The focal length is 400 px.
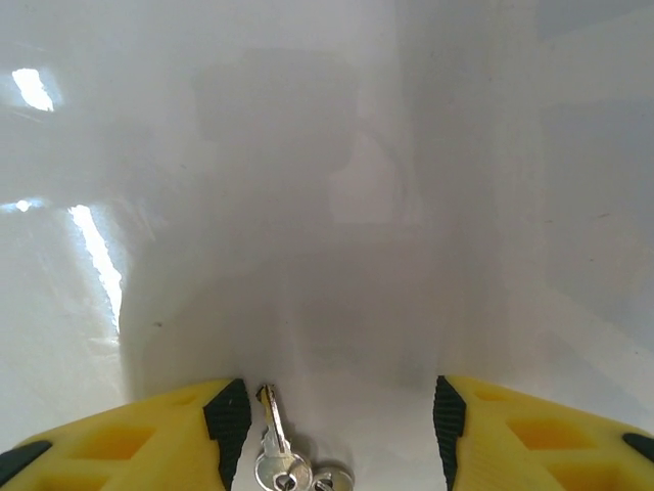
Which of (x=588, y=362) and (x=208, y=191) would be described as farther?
(x=588, y=362)

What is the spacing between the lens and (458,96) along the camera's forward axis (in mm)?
74

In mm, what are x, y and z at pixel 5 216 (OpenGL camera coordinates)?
(-57, 5, -70)

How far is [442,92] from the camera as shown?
0.073 meters

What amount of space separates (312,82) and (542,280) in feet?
0.210

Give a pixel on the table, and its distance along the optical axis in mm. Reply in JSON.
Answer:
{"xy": [327, 205], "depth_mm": 77}

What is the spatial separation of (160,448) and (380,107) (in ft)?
0.220

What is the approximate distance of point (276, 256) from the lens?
0.257ft

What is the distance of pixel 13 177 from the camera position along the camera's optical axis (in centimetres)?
6.8

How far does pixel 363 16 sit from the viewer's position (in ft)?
0.223

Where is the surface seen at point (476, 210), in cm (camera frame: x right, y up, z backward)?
(3.0, 0.7, -8.1)

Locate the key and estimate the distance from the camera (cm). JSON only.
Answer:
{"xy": [274, 450], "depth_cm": 9.2}

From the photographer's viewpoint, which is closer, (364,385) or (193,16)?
(193,16)

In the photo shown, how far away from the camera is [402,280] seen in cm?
8.3

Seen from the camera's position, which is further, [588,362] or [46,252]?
[588,362]

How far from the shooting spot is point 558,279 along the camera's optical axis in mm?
88

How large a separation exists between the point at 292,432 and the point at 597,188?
84 millimetres

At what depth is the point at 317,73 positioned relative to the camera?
70 mm

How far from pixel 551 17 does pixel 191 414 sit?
0.096 m
